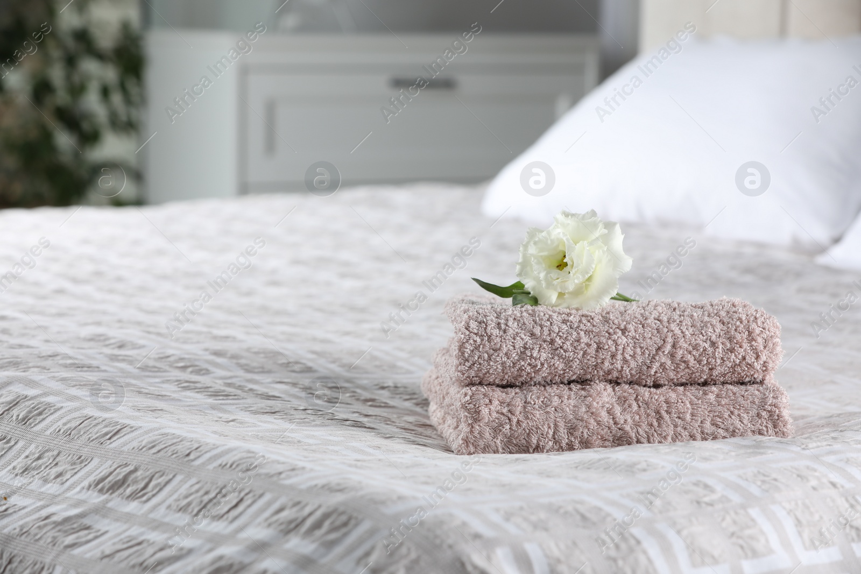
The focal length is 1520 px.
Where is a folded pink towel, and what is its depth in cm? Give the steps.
Pixel: (598, 414)
Opposite edges: (430, 411), (789, 414)
Size in the image = sqrt((789 - 430)^2 + (414 - 411)^2) = 359 px
Actual size: about 22.5 cm
Depth = focal length * actual size / size in the image = 1520 * 22.5 / 359 = 95.3 cm
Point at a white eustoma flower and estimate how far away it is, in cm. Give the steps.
Pixel: (573, 261)
Opposite edges: (517, 274), (623, 251)
Size in the image = sqrt((623 - 517)^2 + (274 - 251)^2) = 108 px
Actual size: about 6.9 cm
Depth = focal length * actual size / size in the image = 1520 * 6.9 / 108 = 97.1 cm
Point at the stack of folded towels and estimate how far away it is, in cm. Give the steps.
Pixel: (605, 376)
Opposite edges: (422, 384), (776, 368)
Size in the image = sqrt((776 - 422)^2 + (384 - 368)^2) = 354 px
Actual size: about 22.2 cm
Depth = focal length * actual size / size in the image = 1520 * 22.2 / 354 = 95.3 cm
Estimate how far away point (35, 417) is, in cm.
100.1
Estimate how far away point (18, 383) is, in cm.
104.2
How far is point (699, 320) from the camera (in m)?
0.964
